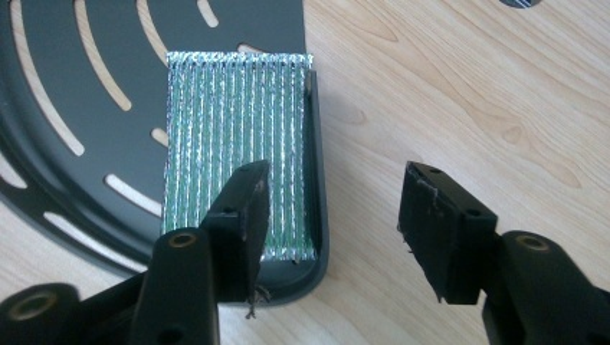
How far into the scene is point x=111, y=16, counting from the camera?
21.1 centimeters
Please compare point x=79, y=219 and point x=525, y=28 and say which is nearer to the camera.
point x=79, y=219
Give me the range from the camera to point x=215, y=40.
21.3 centimeters
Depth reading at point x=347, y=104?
21.4 centimeters
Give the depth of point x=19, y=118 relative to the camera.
19.5 centimeters
